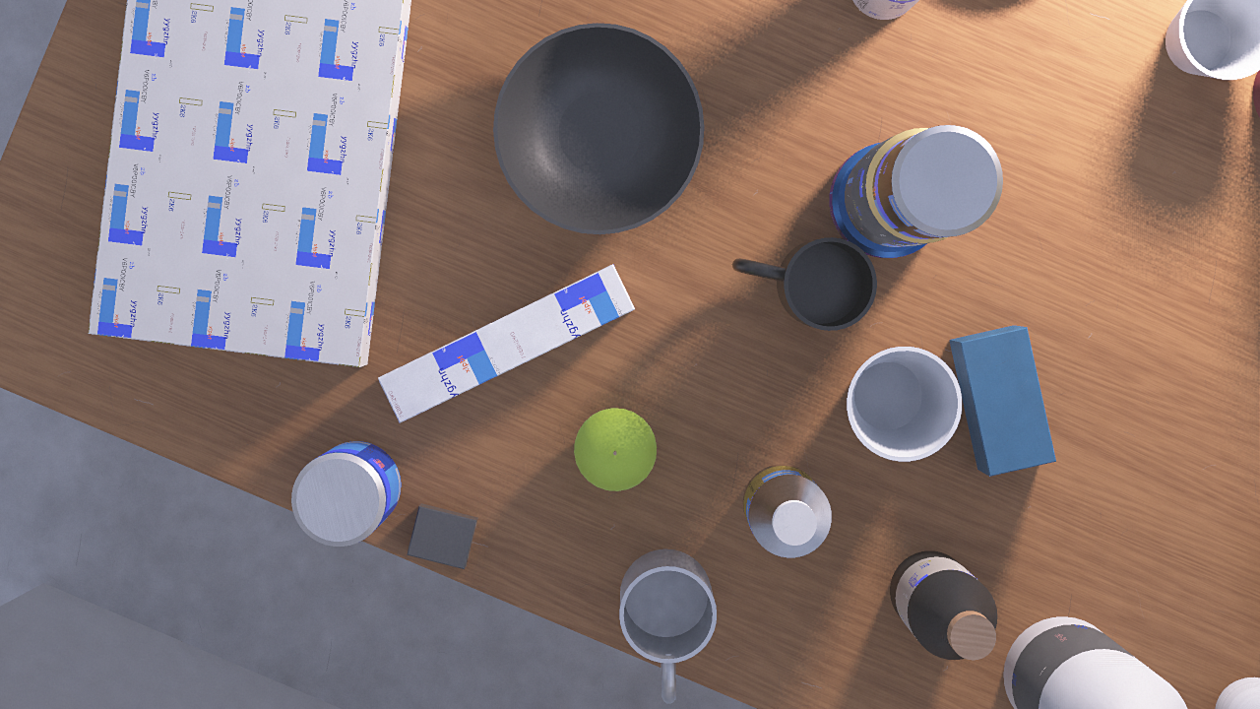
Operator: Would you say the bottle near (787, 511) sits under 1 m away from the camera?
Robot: Nope
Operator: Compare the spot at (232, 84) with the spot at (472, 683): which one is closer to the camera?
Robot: spot at (232, 84)
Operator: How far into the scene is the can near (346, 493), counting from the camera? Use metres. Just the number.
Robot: 1.69
